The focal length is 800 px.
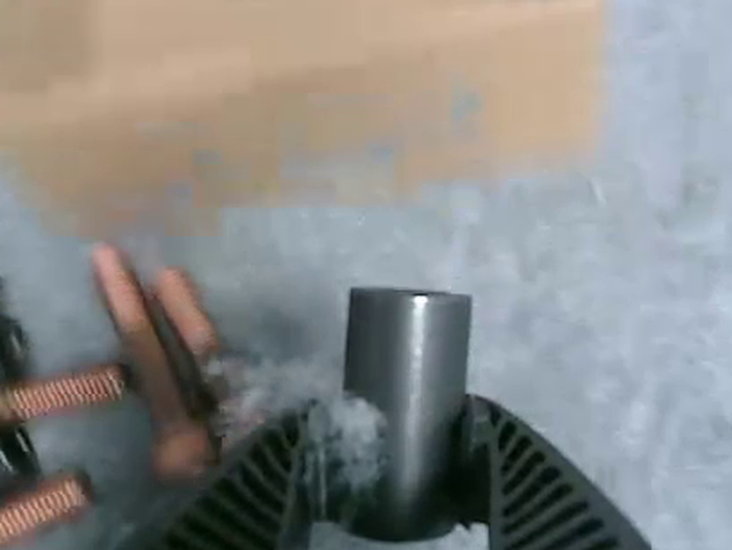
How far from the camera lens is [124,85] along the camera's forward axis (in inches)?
7.63

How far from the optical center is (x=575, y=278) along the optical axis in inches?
8.01

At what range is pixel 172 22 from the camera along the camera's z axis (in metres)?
0.274

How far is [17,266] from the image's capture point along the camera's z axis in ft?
0.783

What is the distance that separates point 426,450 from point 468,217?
0.114m

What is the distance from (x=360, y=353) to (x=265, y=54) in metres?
0.099

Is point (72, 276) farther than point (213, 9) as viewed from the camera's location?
No

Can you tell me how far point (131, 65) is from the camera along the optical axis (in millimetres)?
268

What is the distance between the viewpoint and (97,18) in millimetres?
282

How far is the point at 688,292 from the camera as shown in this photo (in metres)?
0.196

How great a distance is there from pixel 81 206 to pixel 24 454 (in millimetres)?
66

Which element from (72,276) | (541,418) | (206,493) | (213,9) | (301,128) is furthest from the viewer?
(213,9)

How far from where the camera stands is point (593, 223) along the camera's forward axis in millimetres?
211

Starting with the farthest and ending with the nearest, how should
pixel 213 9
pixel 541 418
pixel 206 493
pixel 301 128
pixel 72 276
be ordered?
pixel 213 9 → pixel 72 276 → pixel 301 128 → pixel 541 418 → pixel 206 493

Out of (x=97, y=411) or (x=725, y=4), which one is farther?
(x=725, y=4)

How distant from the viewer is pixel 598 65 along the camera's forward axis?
201 millimetres

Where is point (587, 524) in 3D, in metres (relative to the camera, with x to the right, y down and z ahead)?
(0.026, 0.030, 0.094)

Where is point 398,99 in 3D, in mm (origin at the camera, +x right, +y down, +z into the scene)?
(8, -44, 203)

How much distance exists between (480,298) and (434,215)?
29 mm

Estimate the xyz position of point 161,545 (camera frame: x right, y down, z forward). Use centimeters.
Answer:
(-2.2, 2.9, 9.0)

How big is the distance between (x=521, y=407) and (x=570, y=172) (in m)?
0.070
